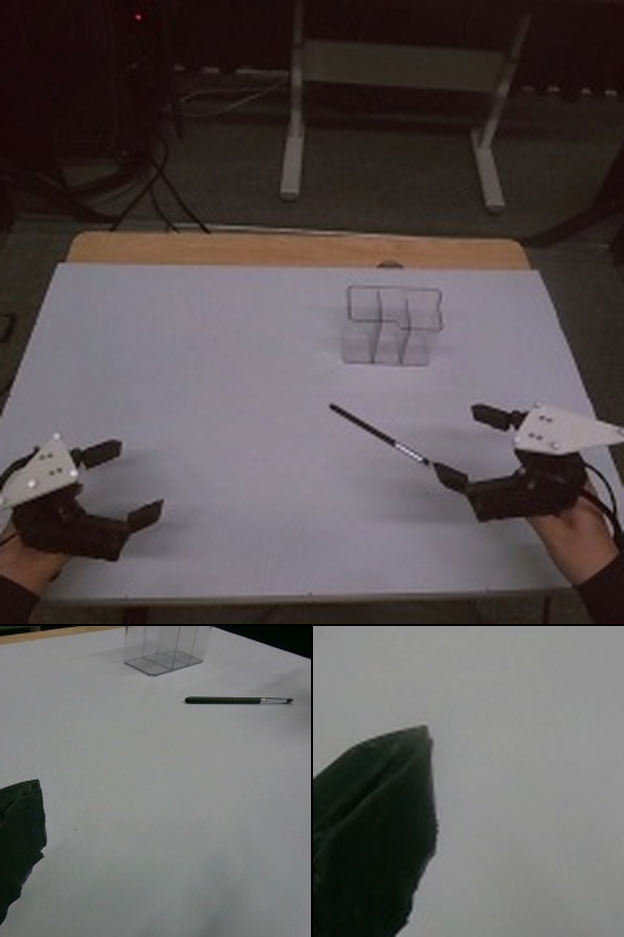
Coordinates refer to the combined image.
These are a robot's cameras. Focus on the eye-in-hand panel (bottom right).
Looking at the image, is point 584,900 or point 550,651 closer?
point 584,900

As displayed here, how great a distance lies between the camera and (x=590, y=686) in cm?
30.5

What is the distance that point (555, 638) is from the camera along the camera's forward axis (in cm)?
33.5

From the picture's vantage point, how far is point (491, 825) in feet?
0.848

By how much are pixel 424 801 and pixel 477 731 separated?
0.205 meters

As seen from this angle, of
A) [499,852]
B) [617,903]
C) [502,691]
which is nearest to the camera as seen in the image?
[617,903]

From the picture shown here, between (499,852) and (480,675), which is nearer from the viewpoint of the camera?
(499,852)

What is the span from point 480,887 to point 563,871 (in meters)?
0.033

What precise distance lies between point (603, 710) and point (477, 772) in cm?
7.3

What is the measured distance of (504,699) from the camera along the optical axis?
30.6 centimetres

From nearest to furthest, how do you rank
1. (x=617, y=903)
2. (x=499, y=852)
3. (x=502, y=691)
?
(x=617, y=903), (x=499, y=852), (x=502, y=691)

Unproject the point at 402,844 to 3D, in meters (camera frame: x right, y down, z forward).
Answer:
(-0.008, 0.009, 0.086)

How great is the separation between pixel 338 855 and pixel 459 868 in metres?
0.178

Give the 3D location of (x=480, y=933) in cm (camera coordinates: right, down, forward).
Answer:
(0.6, 5.7, 22.9)

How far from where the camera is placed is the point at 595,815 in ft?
0.832

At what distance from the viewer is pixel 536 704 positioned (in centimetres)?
30.2

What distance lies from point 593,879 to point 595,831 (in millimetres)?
23

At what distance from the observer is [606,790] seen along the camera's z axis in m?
0.261

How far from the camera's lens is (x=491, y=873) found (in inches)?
9.58

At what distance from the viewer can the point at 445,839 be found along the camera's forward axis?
0.844 ft

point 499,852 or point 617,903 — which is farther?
point 499,852

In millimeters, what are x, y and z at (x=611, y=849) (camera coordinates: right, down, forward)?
(60, 29, 241)
